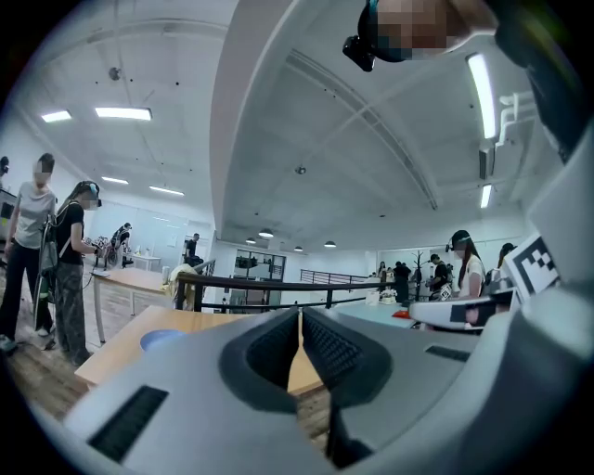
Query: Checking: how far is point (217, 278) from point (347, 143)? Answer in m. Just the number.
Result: 2.96
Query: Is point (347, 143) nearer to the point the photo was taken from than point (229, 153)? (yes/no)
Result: no
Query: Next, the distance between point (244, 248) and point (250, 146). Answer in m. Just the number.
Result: 5.49
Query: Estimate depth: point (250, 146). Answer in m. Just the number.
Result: 2.55
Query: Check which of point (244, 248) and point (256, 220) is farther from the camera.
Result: point (244, 248)
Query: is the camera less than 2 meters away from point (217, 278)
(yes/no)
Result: yes
